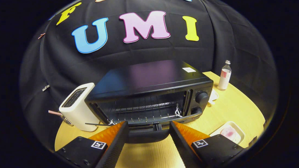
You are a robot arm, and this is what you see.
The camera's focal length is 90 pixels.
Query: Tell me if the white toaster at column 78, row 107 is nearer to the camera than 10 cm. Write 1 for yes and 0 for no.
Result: 0
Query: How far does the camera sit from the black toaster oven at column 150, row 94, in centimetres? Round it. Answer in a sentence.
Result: From the viewpoint of this photo, the black toaster oven at column 150, row 94 is 17 cm away.
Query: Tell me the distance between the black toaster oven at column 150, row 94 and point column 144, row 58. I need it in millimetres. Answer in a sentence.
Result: The distance from the black toaster oven at column 150, row 94 to point column 144, row 58 is 532 mm.
